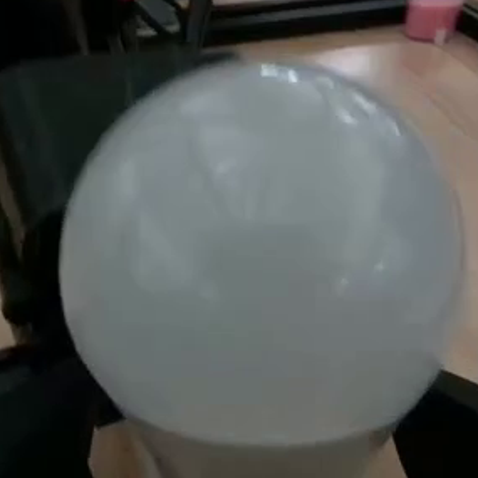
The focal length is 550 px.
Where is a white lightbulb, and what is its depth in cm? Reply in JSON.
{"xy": [260, 233], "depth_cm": 6.4}
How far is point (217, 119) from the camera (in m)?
0.069
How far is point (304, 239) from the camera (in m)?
0.064
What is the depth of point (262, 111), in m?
0.069
